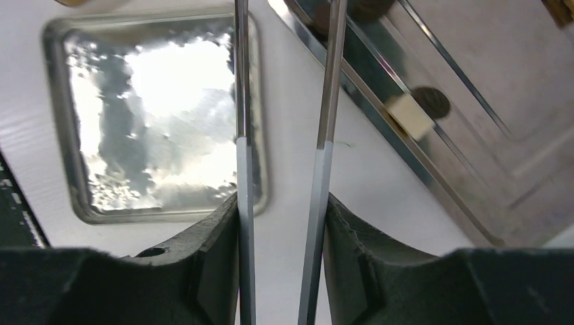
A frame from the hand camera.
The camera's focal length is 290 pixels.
If the cream-white cube at pixel 405,111 slid straight toward the gripper, which way would it move across this image, left or right?
[A] left
[B] right
[A]
With pixel x increasing to the right, is the image centre's x minus the silver metal tray at pixel 142,77's x-coordinate positive or negative?
[A] negative
[B] positive
[B]
